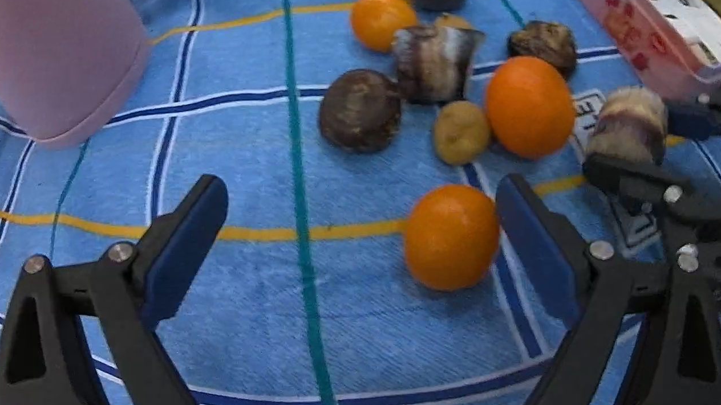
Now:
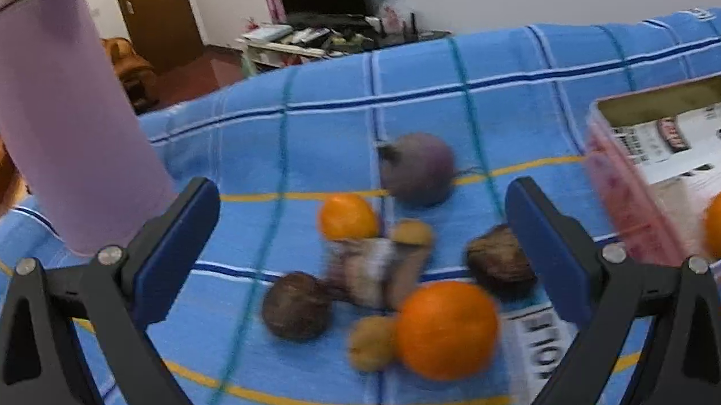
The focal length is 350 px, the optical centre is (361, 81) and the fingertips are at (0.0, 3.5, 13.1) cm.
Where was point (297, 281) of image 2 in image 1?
[360, 79]
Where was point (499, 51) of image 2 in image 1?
out of view
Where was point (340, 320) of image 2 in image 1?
[406, 122]
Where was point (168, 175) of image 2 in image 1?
[140, 23]
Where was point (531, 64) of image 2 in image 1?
out of view
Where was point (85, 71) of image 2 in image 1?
out of view
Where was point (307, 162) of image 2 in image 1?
out of view
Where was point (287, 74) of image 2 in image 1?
out of view
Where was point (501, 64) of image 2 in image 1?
out of view
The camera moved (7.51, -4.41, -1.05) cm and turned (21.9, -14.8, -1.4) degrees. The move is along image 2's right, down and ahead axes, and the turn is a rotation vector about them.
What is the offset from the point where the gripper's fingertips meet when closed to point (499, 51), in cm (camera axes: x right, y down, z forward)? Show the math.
In image 1: out of view, so can't triangulate
Estimated depth: about 29.1 cm
Right of the camera: about 12.2 cm
Down from the camera: about -2.7 cm
Offset = (right, down, depth) - fingertips = (12.2, -2.7, 29.1) - (0.0, 3.5, 13.1) = (12.2, -6.2, 16.0) cm
Between the fingers? no
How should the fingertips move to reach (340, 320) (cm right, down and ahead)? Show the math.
In image 1: (406, 122)
Lens distortion: large, but it mostly cancels out here
With the camera's turn undone = (406, 122) rotated by (-21.9, 14.8, 1.4) degrees = (515, 285)
Parallax in x = 515 - 340 = 175 px
Pixels from centre = 515 - 361 = 154 px
Depth = (focal length * move right - pixels from centre * move ahead) / parallax = (350 * 7.51 - 154 * (-1.05)) / 175 = (2628.5 - (-161.7)) / 175 = 2790.2 / 175 = 15.9 cm
Right of the camera: about -1.1 cm
Down from the camera: about 13.1 cm
Offset = (right, down, depth) - fingertips = (-1.1, 13.1, 15.9) - (0.0, 3.5, 13.1) = (-1.1, 9.6, 2.8) cm
Between the fingers? no
